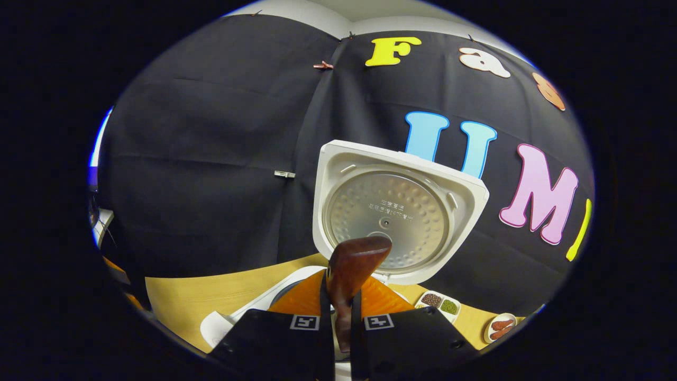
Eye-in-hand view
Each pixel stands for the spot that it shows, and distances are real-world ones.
Between the point at (396, 206) and the point at (383, 253), the distance is 16.3 cm.
The distance from the camera to the point at (459, 157) is 43.3 cm.
The depth of the point at (421, 246) is 23.4 cm.
The point at (249, 79) has a depth from the camera of 56.3 cm.
A string stretched from the point at (459, 157) to the point at (360, 87) would measure 55.5 cm.
From where the picture was taken, the point at (383, 253) is about 8.3 cm away.
From the viewpoint of this photo, the point at (396, 206) is 23.4 cm away.
